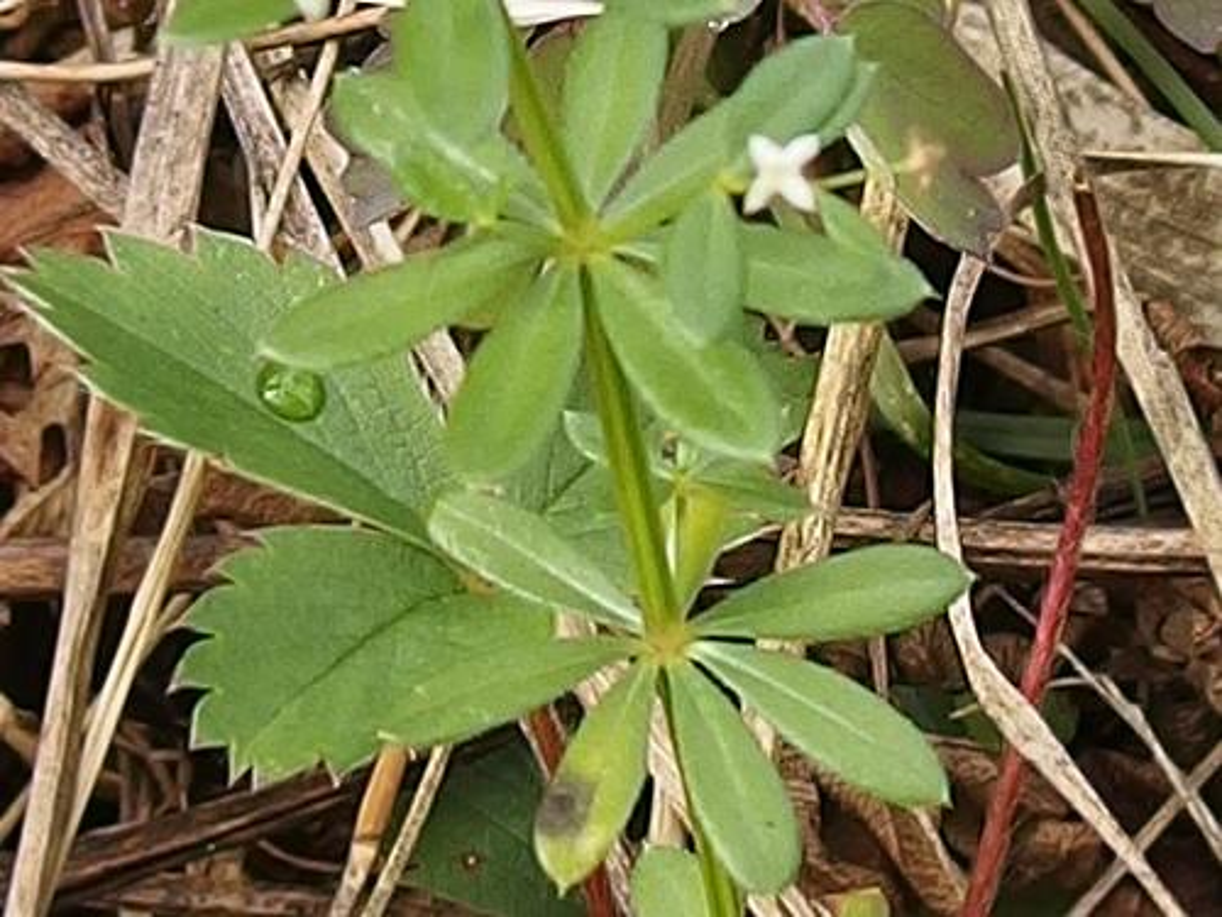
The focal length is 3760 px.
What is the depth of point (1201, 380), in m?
0.319
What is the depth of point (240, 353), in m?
0.268
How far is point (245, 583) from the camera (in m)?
0.265
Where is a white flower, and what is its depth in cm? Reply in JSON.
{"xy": [780, 172], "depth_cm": 19.9}
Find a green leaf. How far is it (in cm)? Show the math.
Pixel: (213, 372)
Endpoints: (37, 255), (443, 485)
Apparent size = √((443 − 37)² + (485 − 255)²) = 467 px
Real size ≈ 3.3 cm
Distance from the camera = focal length × real size / apparent size = 3760 × 3.3 / 467 = 26.6 cm
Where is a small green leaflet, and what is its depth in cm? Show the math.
Pixel: (333, 646)
Endpoints: (177, 681), (534, 607)
Apparent size = √((534 − 177)² + (681 − 607)²) = 365 px
Real size ≈ 2.6 cm
Distance from the camera = focal length × real size / apparent size = 3760 × 2.6 / 365 = 26.8 cm
